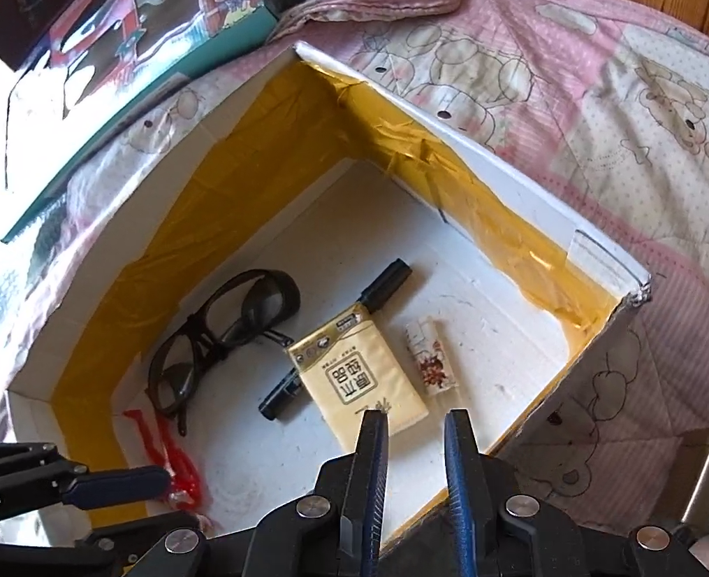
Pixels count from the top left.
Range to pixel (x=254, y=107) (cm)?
About 22.6 cm.
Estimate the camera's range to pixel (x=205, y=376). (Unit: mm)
Roughly 292 mm from the viewpoint.
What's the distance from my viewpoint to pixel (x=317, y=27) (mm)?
Close to 358 mm.
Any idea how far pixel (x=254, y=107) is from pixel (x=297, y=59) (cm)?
Looks like 3.6 cm.
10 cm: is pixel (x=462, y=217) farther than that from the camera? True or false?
true
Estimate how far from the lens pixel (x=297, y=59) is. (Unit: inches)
The depth is 8.5 in.
